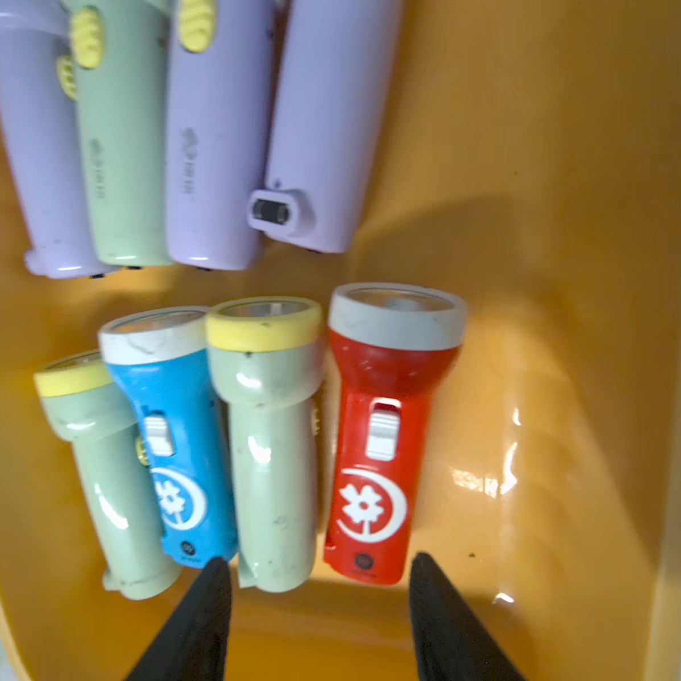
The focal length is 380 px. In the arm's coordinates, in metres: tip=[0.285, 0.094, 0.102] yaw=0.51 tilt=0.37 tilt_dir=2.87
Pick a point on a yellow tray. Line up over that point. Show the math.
Yellow tray: at (496, 472)
Going straight down, the gripper lands at: (349, 467)
Gap right in the picture ≈ 0.058 m
Gap up in the picture ≈ -0.012 m
Picture right, in the arm's axes = (cos(yaw), sin(yaw)) = (cos(0.51), sin(0.51)) = (0.873, 0.488)
Picture up, in the arm's axes = (-sin(yaw), cos(yaw)) = (-0.488, 0.873)
Move = gap right × picture right + gap up × picture up = 0.058 × (0.873, 0.488) + (-0.012) × (-0.488, 0.873) = (0.056, 0.018) m
Goal = tip + move = (0.285, 0.094) + (0.056, 0.018) = (0.341, 0.112) m
Length of the move = √(0.056² + 0.018²) = 0.059 m
Lined up before the move (within 0.02 m)? 0.059 ≥ 0.02, so no
